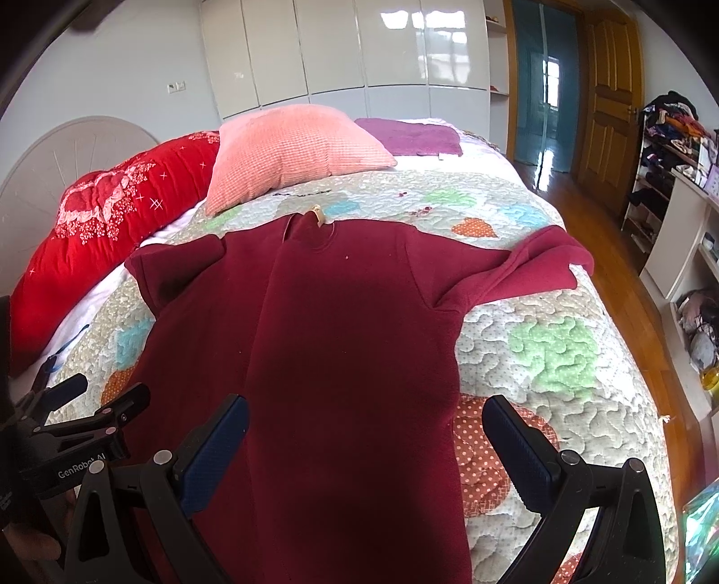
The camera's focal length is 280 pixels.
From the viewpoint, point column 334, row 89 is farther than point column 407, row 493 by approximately 131.4 cm.
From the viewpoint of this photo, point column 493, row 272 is 22.7 cm away.
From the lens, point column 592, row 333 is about 20.2 cm away.
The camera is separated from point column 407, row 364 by 19.8 cm.
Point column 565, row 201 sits 163.4 cm from the camera.
